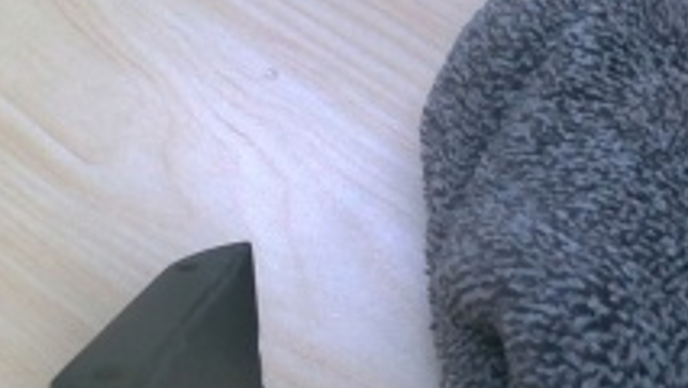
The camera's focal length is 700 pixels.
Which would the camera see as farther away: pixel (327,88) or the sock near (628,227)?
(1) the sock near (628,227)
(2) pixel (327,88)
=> 2
